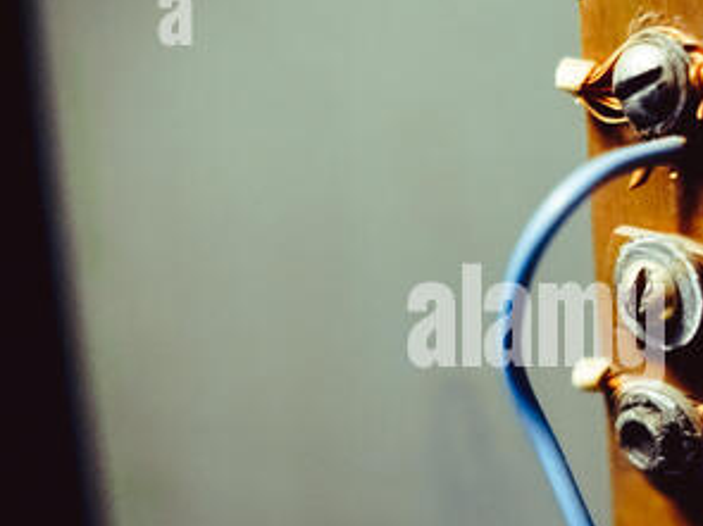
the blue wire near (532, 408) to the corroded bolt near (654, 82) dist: 5 centimeters
